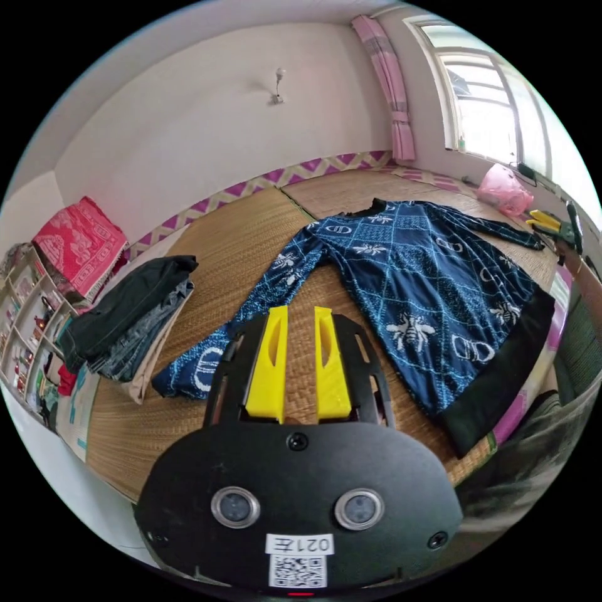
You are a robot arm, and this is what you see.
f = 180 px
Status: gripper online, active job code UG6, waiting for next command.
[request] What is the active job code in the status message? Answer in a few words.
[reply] The code is UG6.
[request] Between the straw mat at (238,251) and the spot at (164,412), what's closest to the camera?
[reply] It looks like the spot at (164,412) is nearer.
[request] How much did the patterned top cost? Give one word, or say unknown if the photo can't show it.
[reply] Unknown
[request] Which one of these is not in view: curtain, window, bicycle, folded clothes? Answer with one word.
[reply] Bicycle
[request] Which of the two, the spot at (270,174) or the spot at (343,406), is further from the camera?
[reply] The spot at (270,174) sits farther back.
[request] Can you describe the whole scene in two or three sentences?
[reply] A gripper with yellow fingers reaches over a woven mat in a room with pale walls. A patterned garment is spread out on the mat, and a stack of folded clothes sits to the left. A window with a pink curtain is on the right.
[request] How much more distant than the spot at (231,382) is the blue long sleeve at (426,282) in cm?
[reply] Approximately 24.3 centimetres.
